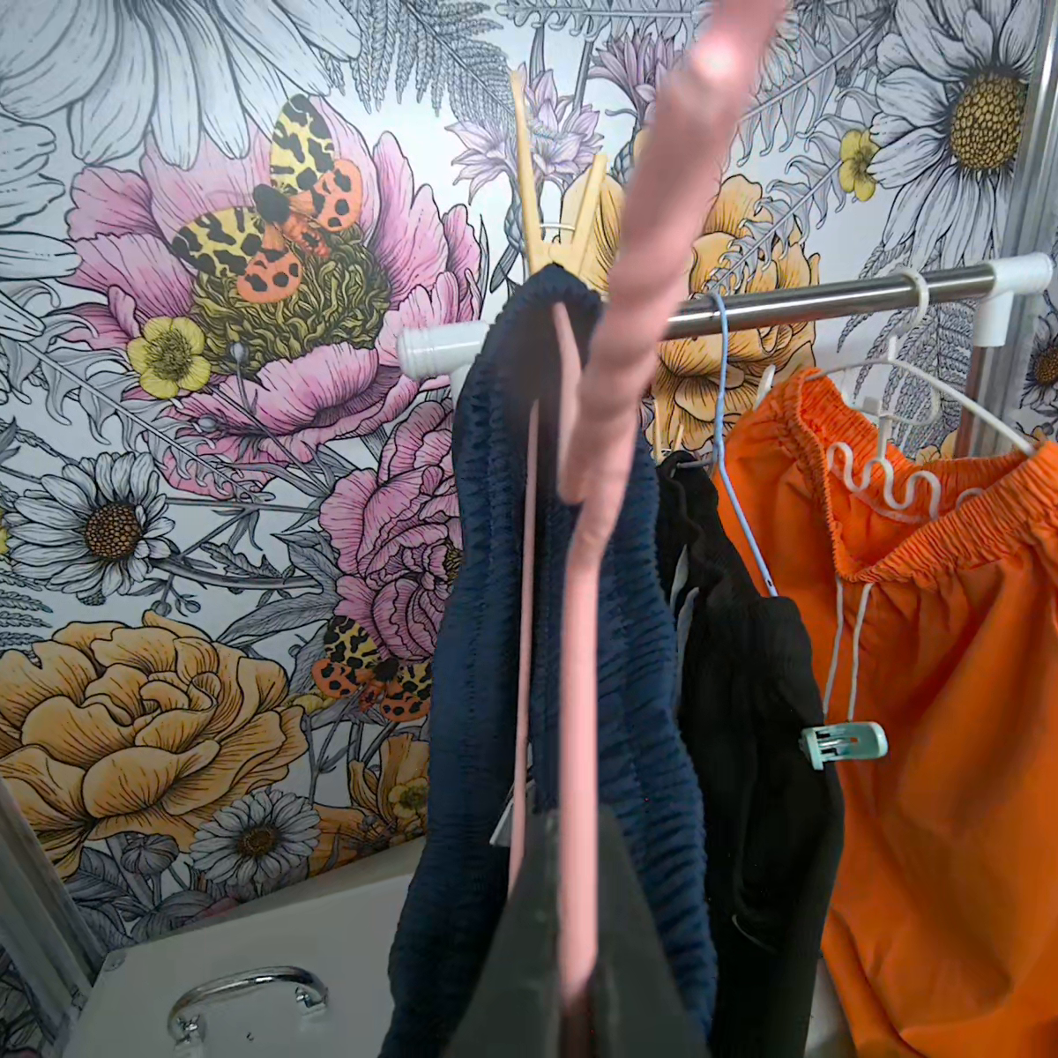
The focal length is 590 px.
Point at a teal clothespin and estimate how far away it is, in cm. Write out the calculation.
Pixel: (855, 740)
Endpoints: (802, 751), (884, 735)
Size in the image = sqrt((884 - 802)^2 + (751 - 735)^2) = 84 px
Physical size: about 3.9 cm
Distance = focal length * physical size / size in the image = 590 * 3.9 / 84 = 27.4 cm
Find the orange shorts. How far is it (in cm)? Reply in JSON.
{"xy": [966, 957], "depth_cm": 43.6}
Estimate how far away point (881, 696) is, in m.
0.517
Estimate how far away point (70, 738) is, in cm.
54.7
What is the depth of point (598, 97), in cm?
54.3
